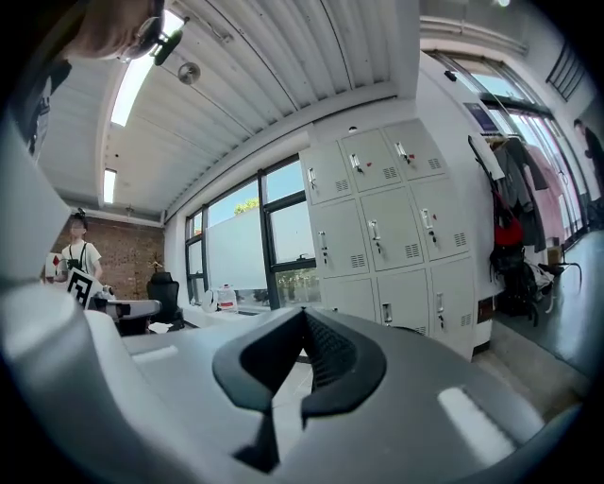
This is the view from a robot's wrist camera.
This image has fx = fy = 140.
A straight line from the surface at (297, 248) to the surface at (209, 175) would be 1.98 m long.
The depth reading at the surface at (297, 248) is 1.71 m.
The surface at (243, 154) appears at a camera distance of 1.79 m.
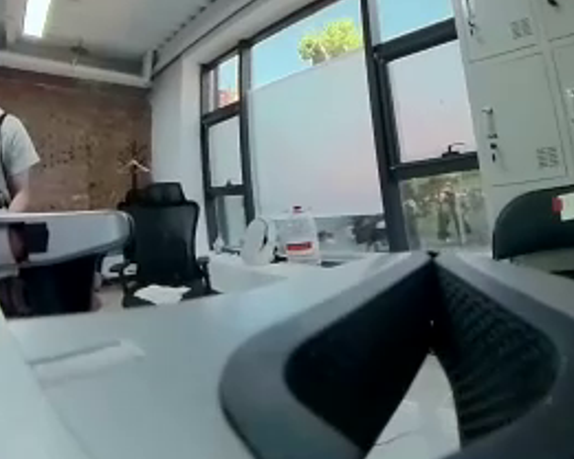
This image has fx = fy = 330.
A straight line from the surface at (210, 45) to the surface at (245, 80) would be 0.60 m long.
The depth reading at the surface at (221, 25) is 3.02 m.
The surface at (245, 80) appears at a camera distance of 3.25 m.
